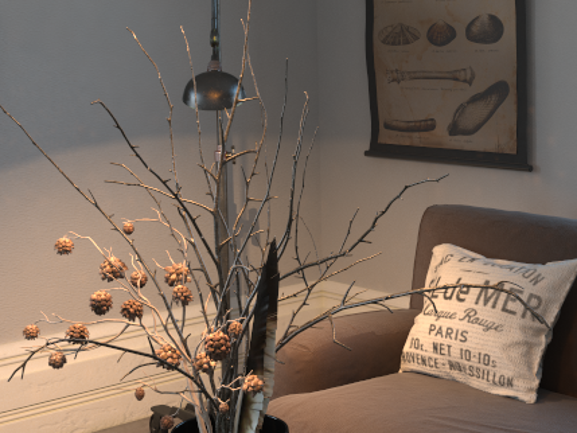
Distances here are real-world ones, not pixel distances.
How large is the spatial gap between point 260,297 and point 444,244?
1.78 m

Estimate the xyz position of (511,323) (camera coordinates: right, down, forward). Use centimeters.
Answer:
(56, 27, 302)

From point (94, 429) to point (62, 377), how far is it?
238mm

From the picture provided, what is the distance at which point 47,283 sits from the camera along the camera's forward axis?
13.3ft

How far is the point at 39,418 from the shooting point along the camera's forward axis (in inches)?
159

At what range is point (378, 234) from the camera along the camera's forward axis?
4.55m

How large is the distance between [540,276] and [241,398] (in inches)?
58.0

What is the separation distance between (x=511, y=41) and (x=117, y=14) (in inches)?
53.1

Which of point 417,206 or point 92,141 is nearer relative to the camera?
point 92,141

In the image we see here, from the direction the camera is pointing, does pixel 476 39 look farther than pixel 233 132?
No

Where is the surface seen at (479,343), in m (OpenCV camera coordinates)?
(0.49, 0.32, 3.05)

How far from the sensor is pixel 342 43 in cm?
458

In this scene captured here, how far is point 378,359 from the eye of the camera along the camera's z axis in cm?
328

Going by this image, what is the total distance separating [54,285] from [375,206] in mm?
1247

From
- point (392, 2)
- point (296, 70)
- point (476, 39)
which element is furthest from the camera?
point (296, 70)

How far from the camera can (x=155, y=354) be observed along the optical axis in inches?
65.1

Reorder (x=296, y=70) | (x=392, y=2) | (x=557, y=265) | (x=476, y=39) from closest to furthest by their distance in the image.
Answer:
(x=557, y=265), (x=476, y=39), (x=392, y=2), (x=296, y=70)

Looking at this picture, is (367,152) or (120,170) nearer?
(120,170)

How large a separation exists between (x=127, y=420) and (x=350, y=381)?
51.2 inches

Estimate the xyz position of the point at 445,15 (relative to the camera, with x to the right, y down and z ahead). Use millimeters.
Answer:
(548, -699, 4096)

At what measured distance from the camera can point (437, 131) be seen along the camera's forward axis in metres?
4.21

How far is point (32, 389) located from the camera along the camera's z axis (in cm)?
400

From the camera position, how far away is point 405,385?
309 centimetres
